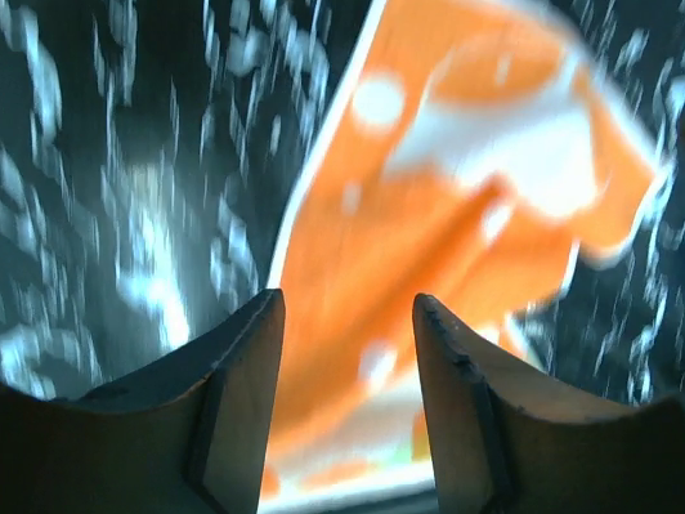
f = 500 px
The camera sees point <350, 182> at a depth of 0.30 m.
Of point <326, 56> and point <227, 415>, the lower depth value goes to point <227, 415>.
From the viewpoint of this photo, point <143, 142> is 0.28 m away.
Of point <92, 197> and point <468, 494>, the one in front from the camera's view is point <468, 494>.
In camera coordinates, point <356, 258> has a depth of 0.31 m.
